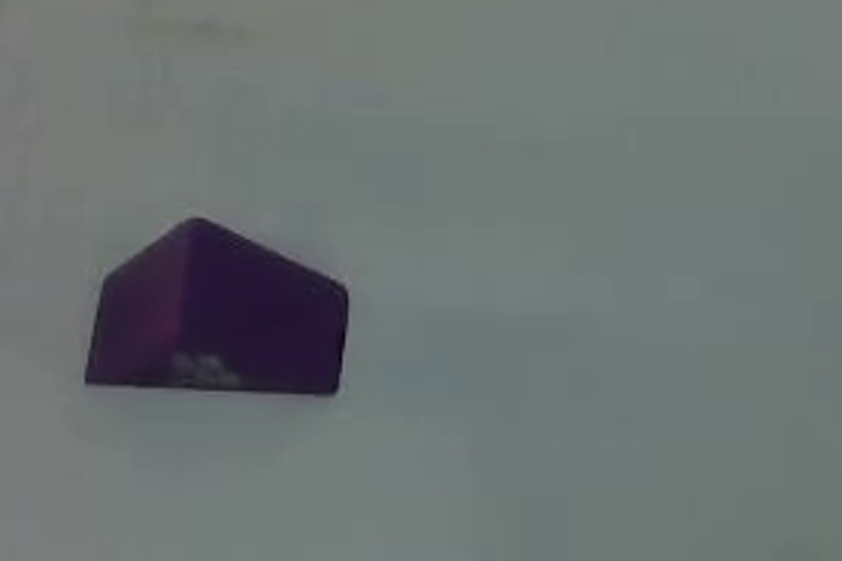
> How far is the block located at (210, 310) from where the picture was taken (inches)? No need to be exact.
16in
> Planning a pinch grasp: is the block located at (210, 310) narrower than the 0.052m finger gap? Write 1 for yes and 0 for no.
1
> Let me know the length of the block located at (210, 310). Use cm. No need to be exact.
6cm
